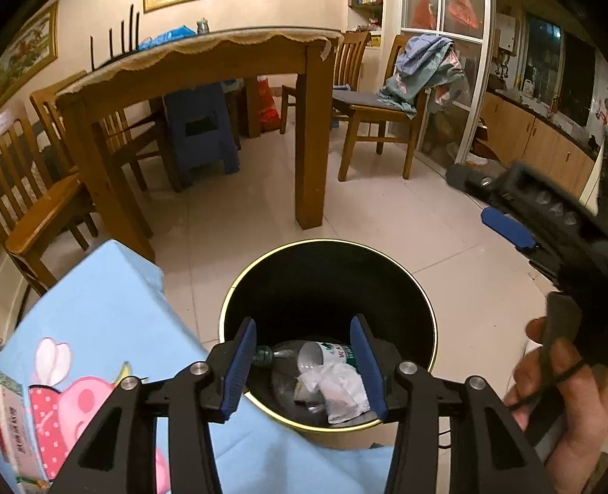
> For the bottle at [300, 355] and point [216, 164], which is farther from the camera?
Point [216, 164].
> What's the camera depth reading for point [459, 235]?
105.3 cm.
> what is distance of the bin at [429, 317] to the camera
25.2 cm.
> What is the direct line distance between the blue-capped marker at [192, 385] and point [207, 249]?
I'd need a view that shows the blue-capped marker, and this one doesn't.
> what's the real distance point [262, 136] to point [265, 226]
117.5 cm.
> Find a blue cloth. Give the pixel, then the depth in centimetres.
[102, 313], 20.6 cm
